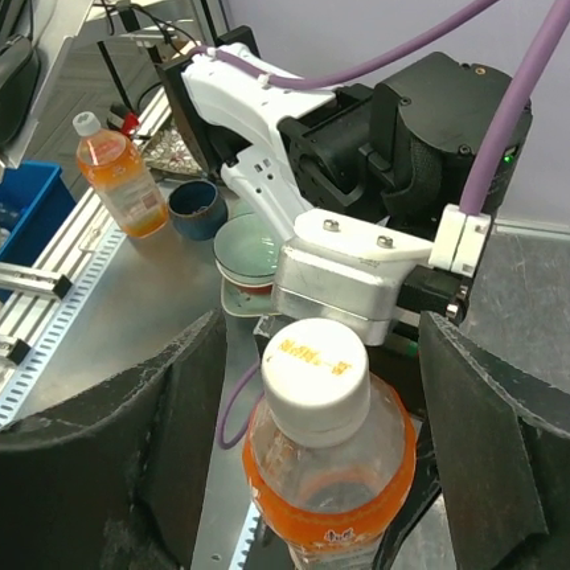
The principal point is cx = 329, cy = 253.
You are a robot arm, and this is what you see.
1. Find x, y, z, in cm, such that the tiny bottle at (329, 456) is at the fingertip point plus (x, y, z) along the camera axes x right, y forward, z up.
(0.2, 0.3, -3.9)
